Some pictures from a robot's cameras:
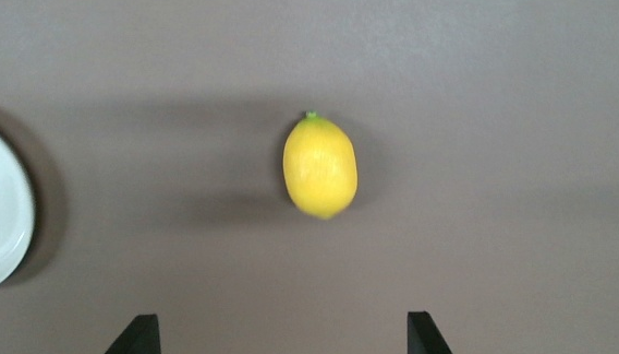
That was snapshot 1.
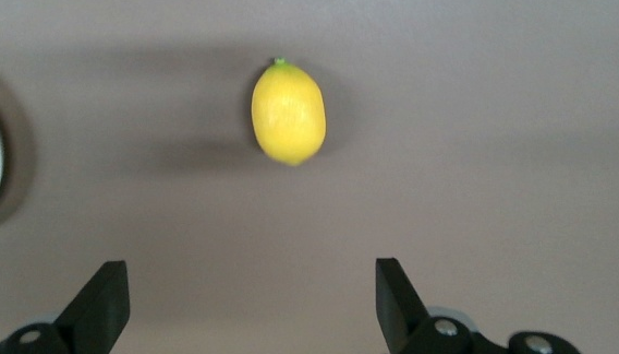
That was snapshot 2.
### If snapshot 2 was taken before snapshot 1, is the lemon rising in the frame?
no

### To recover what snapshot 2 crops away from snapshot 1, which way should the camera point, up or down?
up

